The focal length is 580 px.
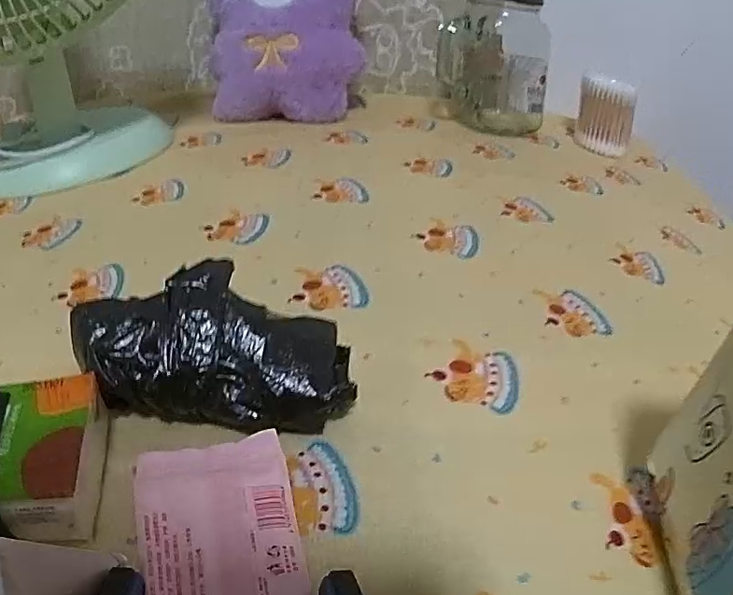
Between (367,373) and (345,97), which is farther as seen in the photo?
(345,97)

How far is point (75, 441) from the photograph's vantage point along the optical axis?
14.7 cm

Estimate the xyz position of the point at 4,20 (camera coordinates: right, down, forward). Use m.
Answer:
(-0.201, -0.188, 0.276)

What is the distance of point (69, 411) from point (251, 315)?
6.7 centimetres

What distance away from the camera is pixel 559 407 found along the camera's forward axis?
21.1cm

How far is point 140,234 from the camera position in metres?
0.31

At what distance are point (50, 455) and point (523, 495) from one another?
147 mm

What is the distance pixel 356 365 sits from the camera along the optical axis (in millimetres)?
221

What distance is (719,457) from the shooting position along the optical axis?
13.4 centimetres

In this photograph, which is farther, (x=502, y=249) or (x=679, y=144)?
(x=679, y=144)

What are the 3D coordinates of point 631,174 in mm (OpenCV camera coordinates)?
(236, -118, 465)

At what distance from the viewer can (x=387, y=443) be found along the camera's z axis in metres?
0.19

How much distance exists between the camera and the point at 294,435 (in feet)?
0.61

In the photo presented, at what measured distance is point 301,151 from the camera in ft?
1.39

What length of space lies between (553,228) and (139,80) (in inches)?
17.77

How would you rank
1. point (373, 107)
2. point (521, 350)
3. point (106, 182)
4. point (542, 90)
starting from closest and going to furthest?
point (521, 350) → point (106, 182) → point (542, 90) → point (373, 107)

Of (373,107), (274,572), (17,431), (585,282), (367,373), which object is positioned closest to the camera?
(274,572)

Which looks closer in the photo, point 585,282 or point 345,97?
point 585,282

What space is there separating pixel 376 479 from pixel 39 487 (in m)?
0.10

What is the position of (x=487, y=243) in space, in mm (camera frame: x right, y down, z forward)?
(67, -31, 316)

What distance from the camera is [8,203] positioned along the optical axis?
357mm

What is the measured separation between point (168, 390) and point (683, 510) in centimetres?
16.7

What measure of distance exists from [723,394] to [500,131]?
404mm
